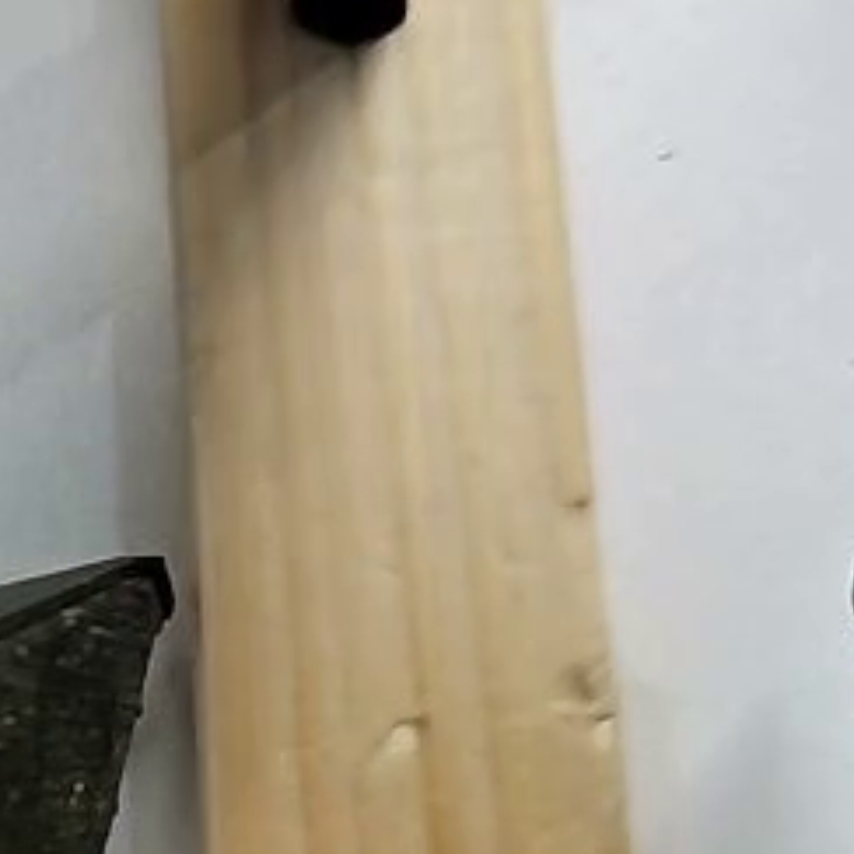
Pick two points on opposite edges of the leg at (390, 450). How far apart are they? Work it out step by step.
Actual size ≈ 3.5 cm
Endpoints: (195, 461), (583, 440)
Size in pixels = √((583 - 195)² + (461 - 440)²) = 389 px
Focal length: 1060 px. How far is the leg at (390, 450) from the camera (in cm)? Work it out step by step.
Depth = focal length × actual size / size in pixels = 1060 × 3.5 / 389 = 9.5 cm
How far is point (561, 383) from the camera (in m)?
0.10
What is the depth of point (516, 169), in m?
0.10
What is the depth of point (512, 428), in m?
0.10
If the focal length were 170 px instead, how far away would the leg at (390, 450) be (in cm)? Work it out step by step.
Depth = focal length × actual size / size in pixels = 170 × 3.5 / 389 = 1.5 cm
